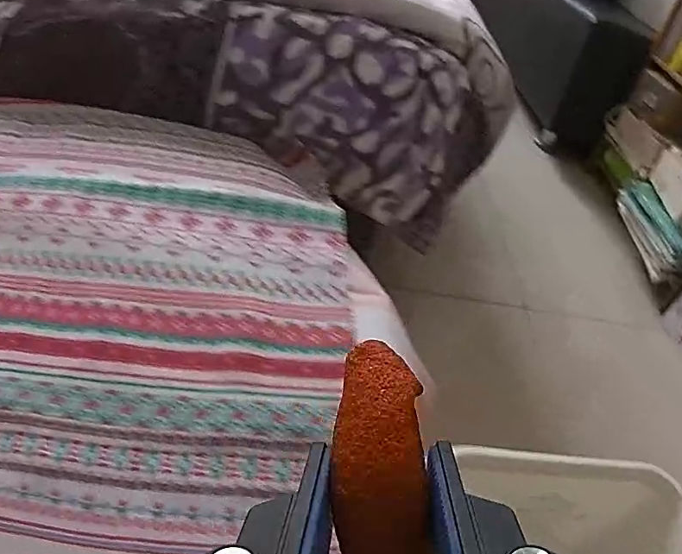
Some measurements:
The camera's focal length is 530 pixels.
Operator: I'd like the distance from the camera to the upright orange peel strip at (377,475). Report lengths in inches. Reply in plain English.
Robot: Roughly 4.0 inches from the viewpoint.
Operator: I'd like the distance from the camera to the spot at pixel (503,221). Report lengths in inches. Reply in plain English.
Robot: Roughly 38.7 inches from the viewpoint.
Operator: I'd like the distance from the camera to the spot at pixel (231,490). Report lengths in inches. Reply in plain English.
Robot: Roughly 10.1 inches from the viewpoint.
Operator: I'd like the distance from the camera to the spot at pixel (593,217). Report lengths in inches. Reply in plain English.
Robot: Roughly 43.0 inches from the viewpoint.
